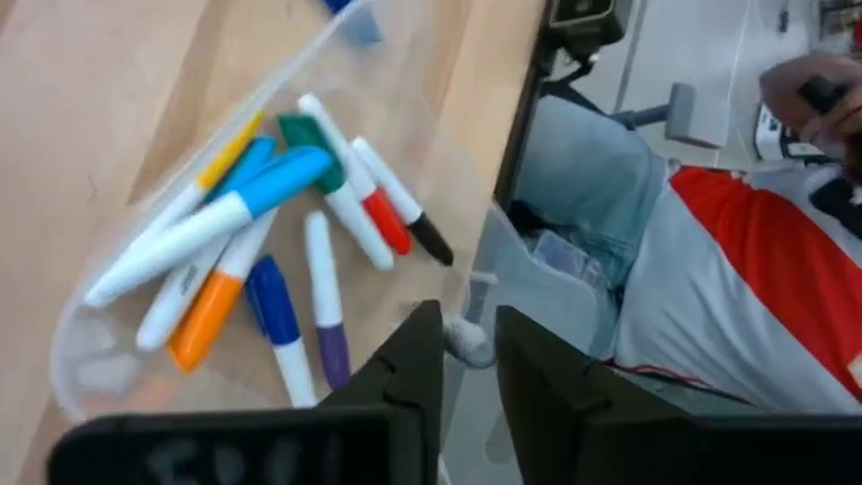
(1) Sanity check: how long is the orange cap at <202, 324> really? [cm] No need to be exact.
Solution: 4 cm
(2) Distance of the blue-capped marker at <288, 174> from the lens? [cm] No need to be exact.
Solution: 16 cm
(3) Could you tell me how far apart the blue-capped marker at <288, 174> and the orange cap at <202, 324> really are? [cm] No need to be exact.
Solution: 6 cm
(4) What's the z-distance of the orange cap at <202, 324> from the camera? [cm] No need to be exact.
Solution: 16 cm
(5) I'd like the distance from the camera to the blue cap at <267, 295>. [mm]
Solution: 175 mm
